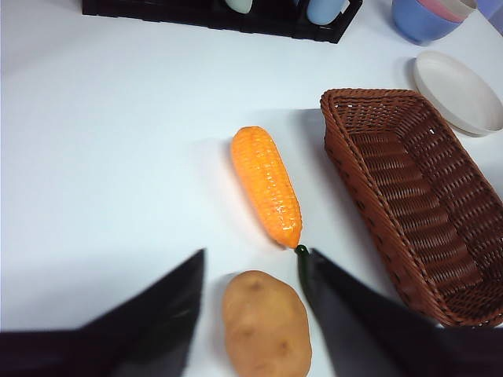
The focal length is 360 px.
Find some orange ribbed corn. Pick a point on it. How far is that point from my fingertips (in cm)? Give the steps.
Where the fingertips would meet: pixel (257, 261), depth ≈ 13.3 cm
Orange ribbed corn: pixel (257, 161), depth ≈ 34.9 cm
Ahead = object depth − fingertip depth = 34.9 − 13.3 = 21.6 cm
Right of the fingertips ≈ 0.0 cm
Down from the fingertips ≈ -5.4 cm
Total distance = √(ahead² + right² + down²) = √(21.6² + 0.0² + (-5.4)²) = 22.3 cm
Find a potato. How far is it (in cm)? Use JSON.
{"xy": [268, 345], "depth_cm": 23.8}
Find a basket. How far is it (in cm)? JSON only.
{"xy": [428, 206], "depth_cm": 44.7}
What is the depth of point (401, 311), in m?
0.086
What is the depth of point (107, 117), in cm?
37.6
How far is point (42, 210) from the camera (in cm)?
30.2
